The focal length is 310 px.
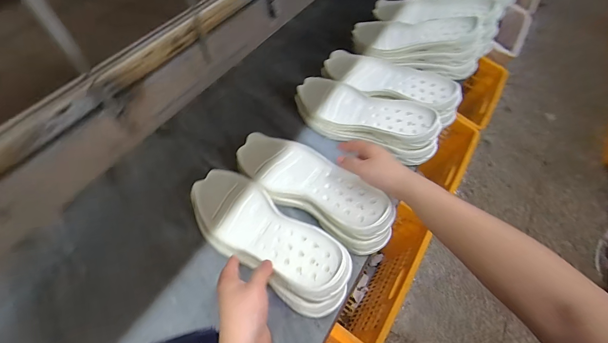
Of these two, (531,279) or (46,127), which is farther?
(531,279)

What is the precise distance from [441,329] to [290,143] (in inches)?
45.39

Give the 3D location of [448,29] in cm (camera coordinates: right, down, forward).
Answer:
(34.5, -33.8, 74.0)

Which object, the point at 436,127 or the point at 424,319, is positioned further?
the point at 424,319

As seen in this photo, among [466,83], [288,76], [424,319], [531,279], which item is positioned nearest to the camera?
[531,279]

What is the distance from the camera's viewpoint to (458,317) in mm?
1290

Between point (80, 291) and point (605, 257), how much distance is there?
6.055 feet

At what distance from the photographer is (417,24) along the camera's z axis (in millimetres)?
815

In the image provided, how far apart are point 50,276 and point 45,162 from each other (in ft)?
1.65

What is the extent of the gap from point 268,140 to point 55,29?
47.9 centimetres

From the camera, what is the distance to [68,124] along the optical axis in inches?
5.74

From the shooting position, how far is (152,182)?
607 millimetres

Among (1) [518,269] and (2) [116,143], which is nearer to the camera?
(2) [116,143]

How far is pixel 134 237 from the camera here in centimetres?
53.7

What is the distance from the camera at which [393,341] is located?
4.362 feet

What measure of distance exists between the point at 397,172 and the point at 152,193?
45.2 centimetres

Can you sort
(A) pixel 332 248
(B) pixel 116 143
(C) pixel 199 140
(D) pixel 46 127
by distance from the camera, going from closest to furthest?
(D) pixel 46 127 < (B) pixel 116 143 < (A) pixel 332 248 < (C) pixel 199 140

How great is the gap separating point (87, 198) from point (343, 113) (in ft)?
1.74

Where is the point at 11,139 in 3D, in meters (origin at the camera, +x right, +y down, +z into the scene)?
(-0.123, -0.013, 0.130)

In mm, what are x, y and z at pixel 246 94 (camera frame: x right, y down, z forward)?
(-143, -192, 777)

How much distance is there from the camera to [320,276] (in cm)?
42.0

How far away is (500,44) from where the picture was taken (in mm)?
1828

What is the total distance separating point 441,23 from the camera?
29.91 inches
